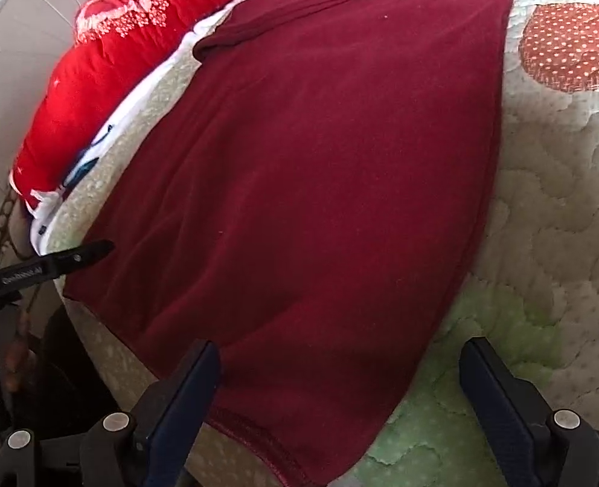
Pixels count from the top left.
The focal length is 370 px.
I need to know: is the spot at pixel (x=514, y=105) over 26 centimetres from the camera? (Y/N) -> N
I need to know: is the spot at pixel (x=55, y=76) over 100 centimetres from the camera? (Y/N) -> N
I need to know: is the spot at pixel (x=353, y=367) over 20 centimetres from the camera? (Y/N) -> N
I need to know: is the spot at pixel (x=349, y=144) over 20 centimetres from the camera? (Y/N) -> N
